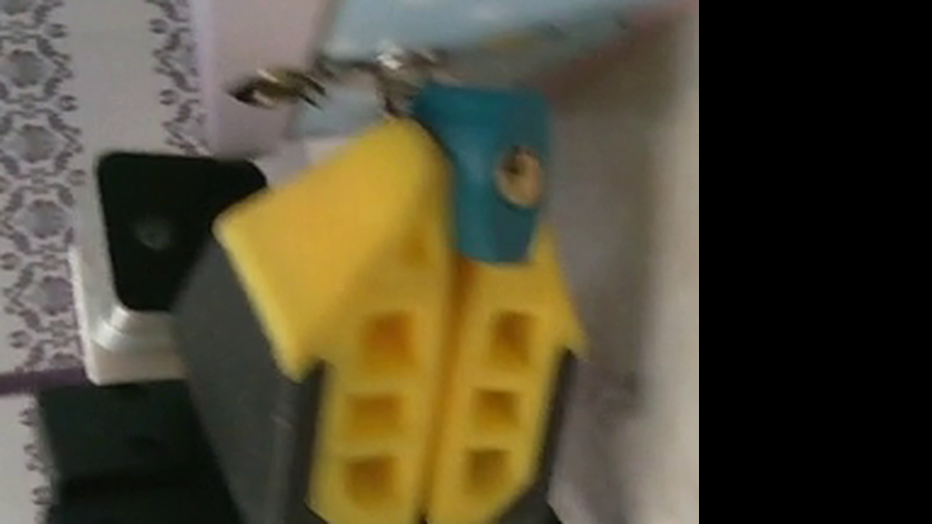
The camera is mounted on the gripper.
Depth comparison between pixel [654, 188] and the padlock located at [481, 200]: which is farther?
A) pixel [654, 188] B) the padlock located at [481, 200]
A
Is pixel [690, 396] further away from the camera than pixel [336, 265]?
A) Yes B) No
A
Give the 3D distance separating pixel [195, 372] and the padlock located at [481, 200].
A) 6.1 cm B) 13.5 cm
A
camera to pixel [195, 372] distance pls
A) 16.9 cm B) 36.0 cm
A
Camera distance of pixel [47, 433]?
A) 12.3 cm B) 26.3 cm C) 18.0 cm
C
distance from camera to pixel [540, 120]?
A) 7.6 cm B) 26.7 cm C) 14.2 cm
C
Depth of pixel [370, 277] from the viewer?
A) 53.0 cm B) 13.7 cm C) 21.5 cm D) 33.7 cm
B
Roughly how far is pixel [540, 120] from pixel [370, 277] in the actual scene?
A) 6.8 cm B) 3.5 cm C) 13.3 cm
B
